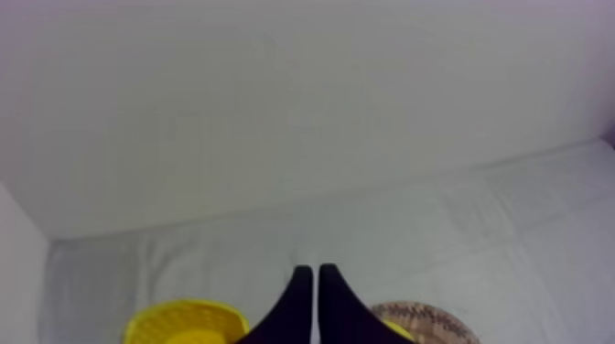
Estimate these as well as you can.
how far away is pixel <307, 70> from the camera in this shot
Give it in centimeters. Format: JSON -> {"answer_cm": 53.4}
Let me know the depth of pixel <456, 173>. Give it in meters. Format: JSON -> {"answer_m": 0.785}
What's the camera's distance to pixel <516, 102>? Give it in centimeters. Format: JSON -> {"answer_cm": 67.8}
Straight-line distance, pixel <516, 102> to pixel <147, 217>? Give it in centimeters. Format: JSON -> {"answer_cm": 83.2}
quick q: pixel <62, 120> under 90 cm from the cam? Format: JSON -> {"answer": true}
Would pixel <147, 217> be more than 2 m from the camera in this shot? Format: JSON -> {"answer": false}
